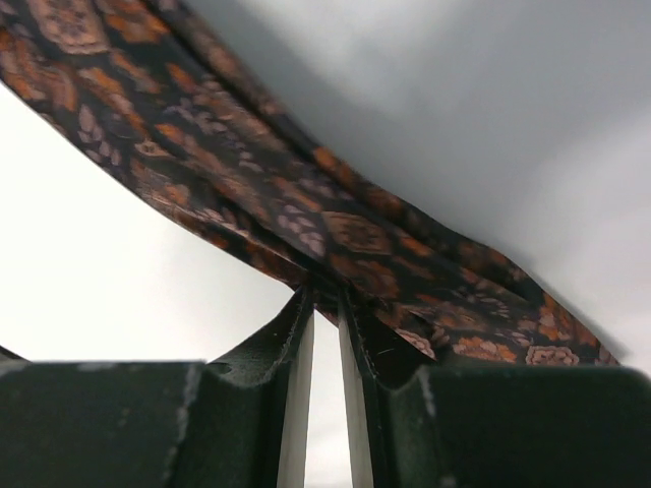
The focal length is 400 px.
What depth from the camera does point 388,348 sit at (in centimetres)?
8.8

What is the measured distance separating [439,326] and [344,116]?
84 millimetres

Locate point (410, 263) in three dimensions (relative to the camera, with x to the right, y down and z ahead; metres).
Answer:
(0.027, 0.006, 0.131)

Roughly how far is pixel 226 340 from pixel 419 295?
0.116 m

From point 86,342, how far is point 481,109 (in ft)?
0.868

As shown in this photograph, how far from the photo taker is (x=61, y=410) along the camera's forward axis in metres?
0.033

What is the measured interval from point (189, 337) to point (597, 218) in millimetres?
194

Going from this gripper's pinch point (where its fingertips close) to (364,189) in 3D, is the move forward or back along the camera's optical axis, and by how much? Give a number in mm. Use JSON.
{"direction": "back", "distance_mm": 29}

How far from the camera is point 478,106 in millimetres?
103

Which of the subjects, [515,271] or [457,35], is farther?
[515,271]

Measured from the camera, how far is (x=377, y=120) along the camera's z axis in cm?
11.2

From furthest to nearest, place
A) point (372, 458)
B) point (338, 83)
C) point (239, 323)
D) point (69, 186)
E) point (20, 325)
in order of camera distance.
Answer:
point (20, 325) → point (239, 323) → point (69, 186) → point (338, 83) → point (372, 458)

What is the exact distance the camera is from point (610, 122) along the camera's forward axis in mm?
97

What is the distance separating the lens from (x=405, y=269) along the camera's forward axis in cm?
13.3

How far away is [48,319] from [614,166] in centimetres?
29.4

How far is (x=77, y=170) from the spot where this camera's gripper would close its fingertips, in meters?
0.107

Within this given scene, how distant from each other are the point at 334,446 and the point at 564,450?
26.5cm

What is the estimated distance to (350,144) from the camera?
0.119m

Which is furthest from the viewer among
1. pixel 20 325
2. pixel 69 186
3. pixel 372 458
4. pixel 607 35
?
pixel 20 325

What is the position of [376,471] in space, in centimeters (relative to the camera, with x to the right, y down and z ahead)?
(0.8, 3.6, 6.3)

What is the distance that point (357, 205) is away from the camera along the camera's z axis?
4.84 inches

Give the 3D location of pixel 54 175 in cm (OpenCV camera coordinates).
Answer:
(-11.0, -2.8, 16.1)

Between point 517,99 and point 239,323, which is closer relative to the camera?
point 517,99

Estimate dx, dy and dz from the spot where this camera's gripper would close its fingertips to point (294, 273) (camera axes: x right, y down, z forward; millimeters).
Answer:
(-11, -6, 0)

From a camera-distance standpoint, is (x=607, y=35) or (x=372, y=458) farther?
(x=607, y=35)

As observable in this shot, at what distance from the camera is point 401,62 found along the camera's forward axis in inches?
3.96

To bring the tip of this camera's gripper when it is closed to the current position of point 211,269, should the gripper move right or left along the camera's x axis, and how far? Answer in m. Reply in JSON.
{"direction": "left", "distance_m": 0.050}
